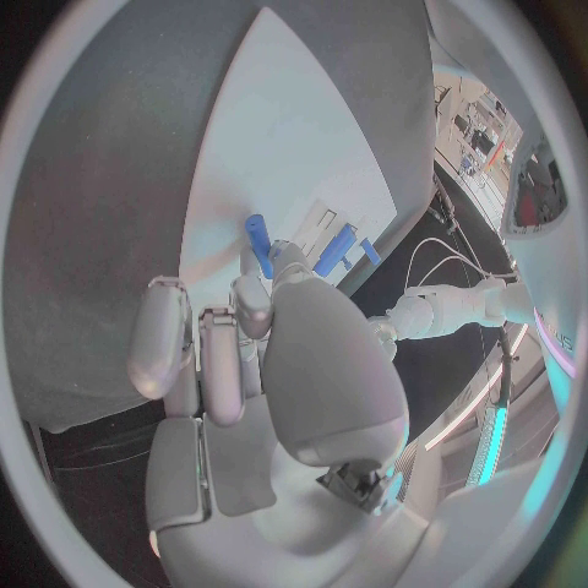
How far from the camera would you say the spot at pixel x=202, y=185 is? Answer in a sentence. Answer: The spot at pixel x=202, y=185 appears at a camera distance of 3.2 inches.
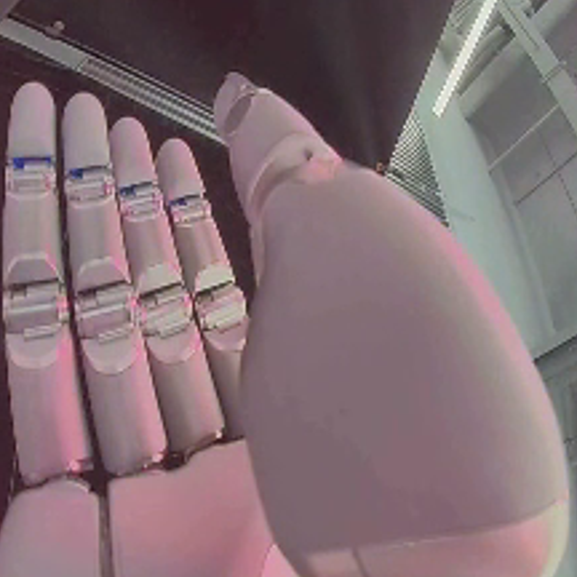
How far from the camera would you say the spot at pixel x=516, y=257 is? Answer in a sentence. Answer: The spot at pixel x=516, y=257 appears at a camera distance of 86.2 inches.
